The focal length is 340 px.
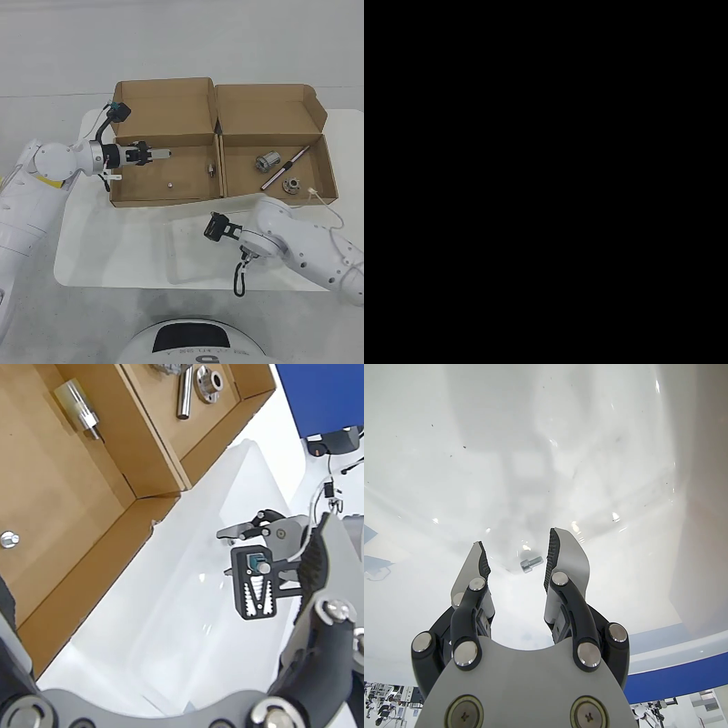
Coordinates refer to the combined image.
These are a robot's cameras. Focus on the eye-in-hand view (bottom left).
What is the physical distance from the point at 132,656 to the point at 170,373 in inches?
13.35

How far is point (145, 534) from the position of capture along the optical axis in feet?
0.996

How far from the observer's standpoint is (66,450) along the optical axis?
11.90 inches

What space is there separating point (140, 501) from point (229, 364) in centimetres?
33.6

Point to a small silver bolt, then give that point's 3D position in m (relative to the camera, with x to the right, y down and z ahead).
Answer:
(7,540), at (-0.135, -0.004, 0.248)

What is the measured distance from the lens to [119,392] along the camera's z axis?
0.284m

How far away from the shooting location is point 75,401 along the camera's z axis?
11.26 inches

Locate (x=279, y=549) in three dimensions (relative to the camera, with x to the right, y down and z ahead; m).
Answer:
(0.110, 0.004, 0.393)

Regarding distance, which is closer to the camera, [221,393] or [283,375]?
[221,393]

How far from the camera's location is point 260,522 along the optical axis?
0.415 m

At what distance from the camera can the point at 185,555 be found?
443 millimetres

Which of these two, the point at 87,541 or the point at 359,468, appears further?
the point at 359,468

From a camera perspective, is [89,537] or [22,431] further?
[89,537]

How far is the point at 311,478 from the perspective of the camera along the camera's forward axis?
2.525 meters

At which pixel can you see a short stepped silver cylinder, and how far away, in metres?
(79,405), 0.288 metres

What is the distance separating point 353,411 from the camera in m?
0.969

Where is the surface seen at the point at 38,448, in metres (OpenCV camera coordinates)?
(-0.128, -0.086, 0.280)

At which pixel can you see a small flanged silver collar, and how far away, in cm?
(208, 383), 46.9 cm

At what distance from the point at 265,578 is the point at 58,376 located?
27.3 cm

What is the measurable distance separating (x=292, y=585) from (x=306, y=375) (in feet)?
2.772

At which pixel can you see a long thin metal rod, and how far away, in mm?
[183, 399], 428 mm
